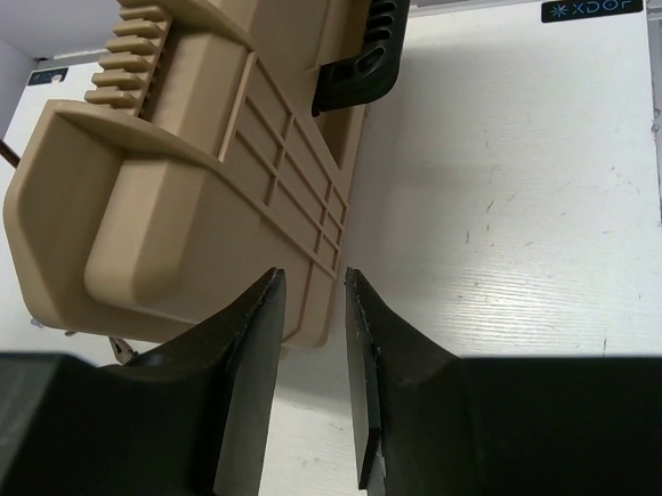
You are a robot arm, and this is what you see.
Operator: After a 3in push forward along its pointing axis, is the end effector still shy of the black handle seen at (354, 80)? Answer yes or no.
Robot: yes
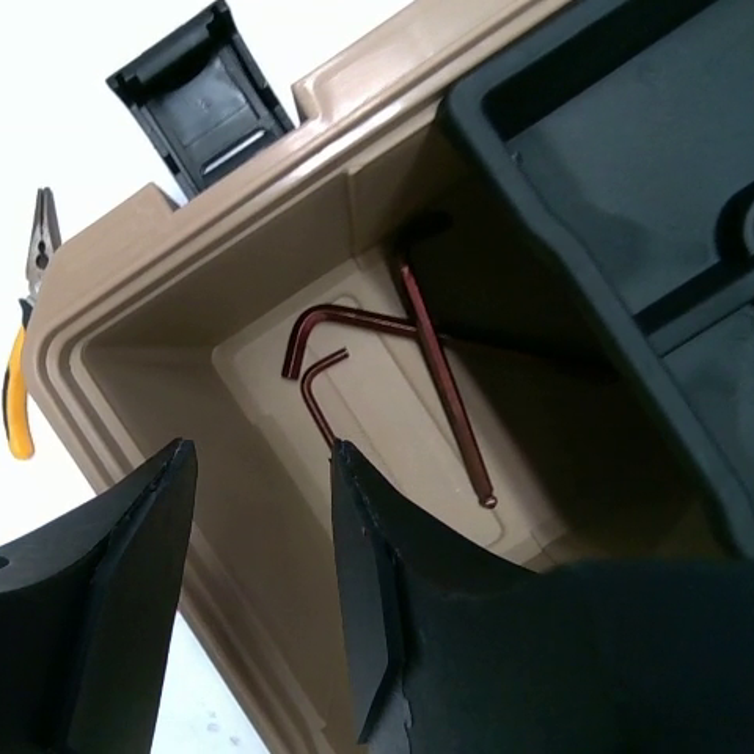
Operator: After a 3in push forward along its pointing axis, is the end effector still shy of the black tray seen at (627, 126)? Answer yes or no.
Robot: yes
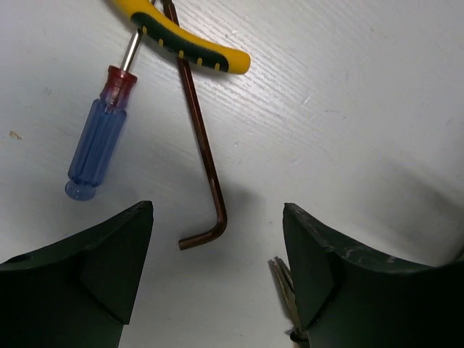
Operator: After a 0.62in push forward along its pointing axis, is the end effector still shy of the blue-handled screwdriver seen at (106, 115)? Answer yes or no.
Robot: yes
